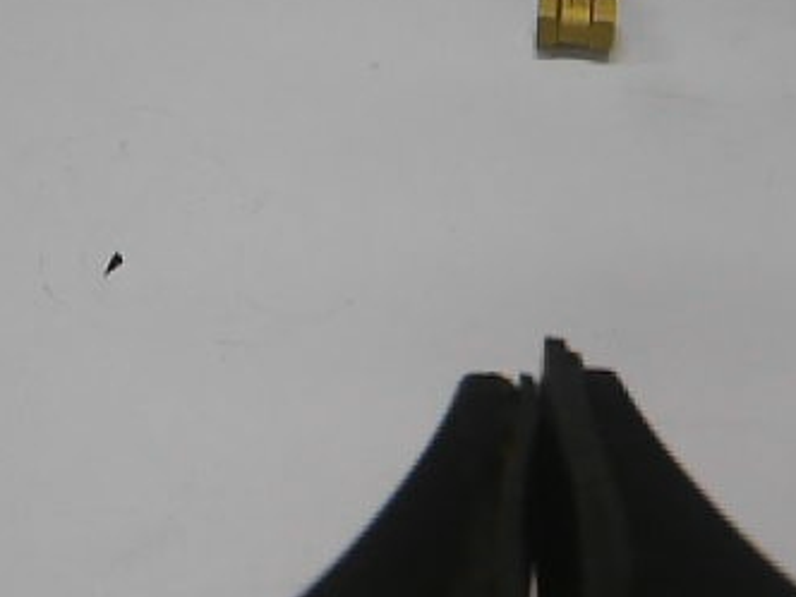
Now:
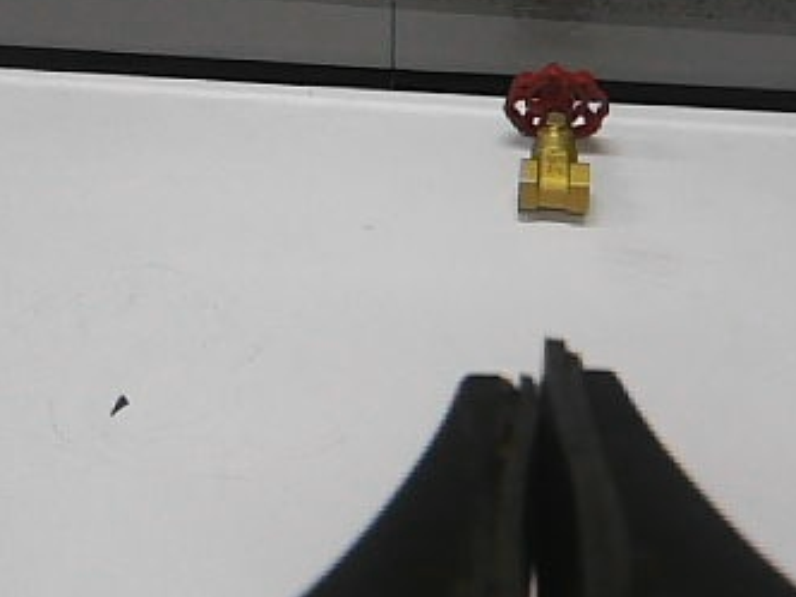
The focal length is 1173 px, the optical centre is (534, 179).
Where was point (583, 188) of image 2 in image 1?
[608, 22]
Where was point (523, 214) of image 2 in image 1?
[542, 51]
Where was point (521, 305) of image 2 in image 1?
[539, 153]
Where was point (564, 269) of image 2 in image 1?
[585, 112]
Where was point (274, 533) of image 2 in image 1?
[279, 403]
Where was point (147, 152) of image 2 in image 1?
out of view
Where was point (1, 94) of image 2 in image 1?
out of view
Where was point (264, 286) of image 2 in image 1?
[264, 130]
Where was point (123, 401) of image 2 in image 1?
[117, 259]
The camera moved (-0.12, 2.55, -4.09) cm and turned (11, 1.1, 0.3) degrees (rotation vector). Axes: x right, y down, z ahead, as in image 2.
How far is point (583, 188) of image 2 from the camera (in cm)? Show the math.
In image 1: (608, 22)
Lens distortion: small
Corrected for the turn = (608, 22) rotated by (-11, -1.1, -0.3) degrees = (585, 248)
Parallax in y = 248 − 188 = 60 px
Pixels from centre = 248 − 179 = 69 px
Depth = (focal length × move down − pixels from centre × move ahead) / parallax = (1173 × 2.55 − 69 × (-4.09)) / 60 = (2991.15 − (-282.21)) / 60 = 3273.36 / 60 = 54.6 cm
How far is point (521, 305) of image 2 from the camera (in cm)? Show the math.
In image 1: (539, 153)
Lens distortion: small
Corrected for the turn = (539, 153) rotated by (-11, -1.1, -0.3) degrees = (517, 380)
Parallax in y = 380 − 305 = 75 px
Pixels from centre = 380 − 179 = 201 px
Depth = (focal length × move down − pixels from centre × move ahead) / parallax = (1173 × 2.55 − 201 × (-4.09)) / 75 = (2991.15 − (-822.09)) / 75 = 3813.24 / 75 = 50.8 cm
